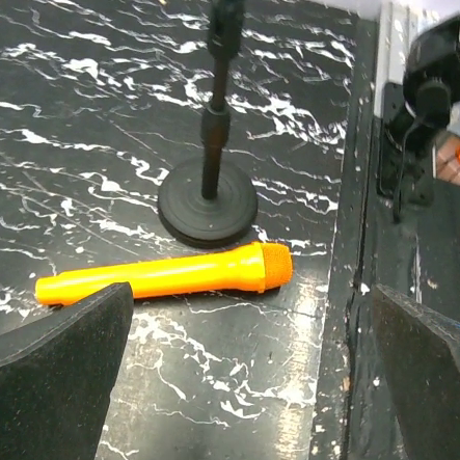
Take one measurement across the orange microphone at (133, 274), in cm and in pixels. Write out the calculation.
True span ≈ 23.3 cm
Edges: (36, 281), (291, 265)
Span in pixels = √((291 − 36)² + (281 − 265)²) = 256 px
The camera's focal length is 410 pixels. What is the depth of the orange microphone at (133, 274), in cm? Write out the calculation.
Distance = focal length × true span / span in pixels = 410 × 23.3 / 256 = 37.3 cm
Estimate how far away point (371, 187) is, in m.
0.501
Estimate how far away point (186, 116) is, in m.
0.502
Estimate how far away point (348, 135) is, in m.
0.532
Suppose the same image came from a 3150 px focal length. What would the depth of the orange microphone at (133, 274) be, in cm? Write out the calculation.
Distance = focal length × true span / span in pixels = 3150 × 23.3 / 256 = 286.7 cm
